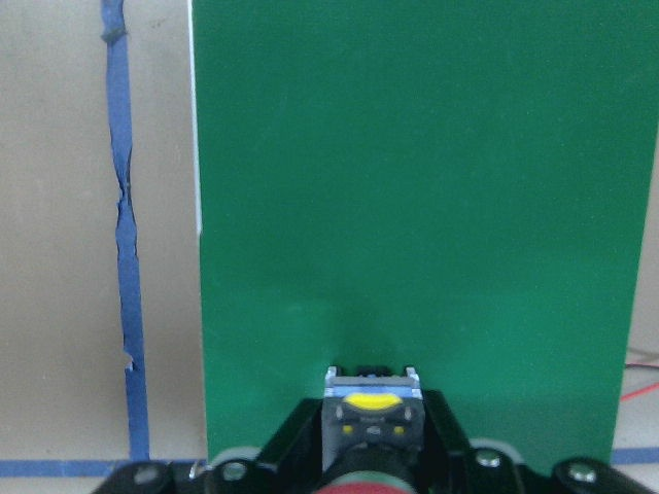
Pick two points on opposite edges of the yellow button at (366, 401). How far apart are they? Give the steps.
Physical size ≈ 1.6 cm
Opposite edges: (345, 401), (402, 401)
Size in pixels = 402 - 345 = 57 px
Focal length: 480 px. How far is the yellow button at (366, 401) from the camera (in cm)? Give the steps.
Distance = focal length * physical size / size in pixels = 480 * 1.6 / 57 = 13.5 cm
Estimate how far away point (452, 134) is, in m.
0.153
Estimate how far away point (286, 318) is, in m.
0.162
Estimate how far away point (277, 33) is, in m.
0.143
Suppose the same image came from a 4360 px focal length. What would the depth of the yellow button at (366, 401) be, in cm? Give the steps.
Distance = focal length * physical size / size in pixels = 4360 * 1.6 / 57 = 122.4 cm
